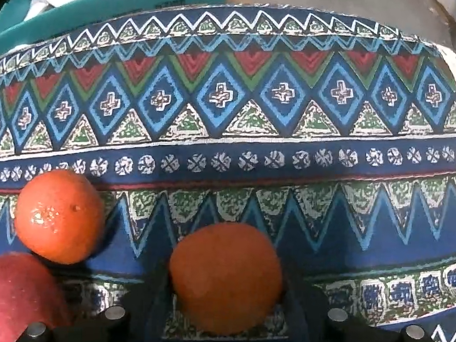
How about the large orange at (x=225, y=270), does it exceed 6.3 cm across?
no
Checking: how far is the small orange at (x=58, y=206) from the large orange at (x=225, y=270)? (in centimetres)
7.6 cm
What is the distance between the camera and the small orange at (x=58, y=206)? (in centimetres)
10.3 cm
What is the distance between the camera and the large orange at (x=225, y=270)? (in centimetres)
9.1 cm
